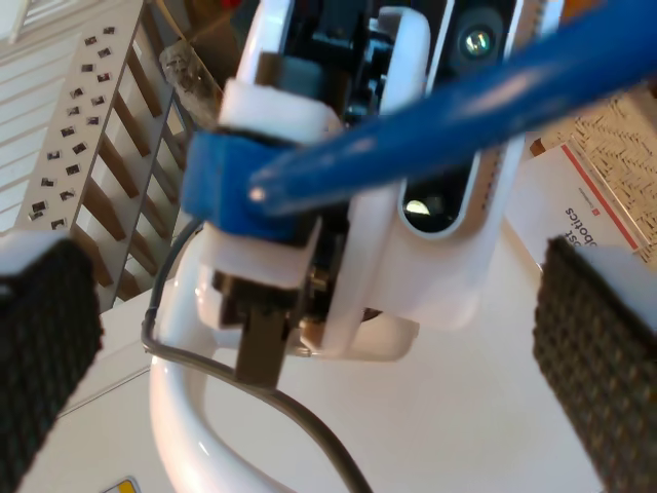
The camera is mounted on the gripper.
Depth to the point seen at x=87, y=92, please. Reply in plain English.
I'd estimate 11.0 ft.
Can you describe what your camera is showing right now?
A white mechanical device with a blue bar across it, a camera-like module and a dark cable sits above a white surface, with a white slatted structure and a box or paper printed with 'robotics' behind it.
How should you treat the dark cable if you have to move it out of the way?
Move it gently, without yanking or kinking it.
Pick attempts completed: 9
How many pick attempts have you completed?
9 pick attempts
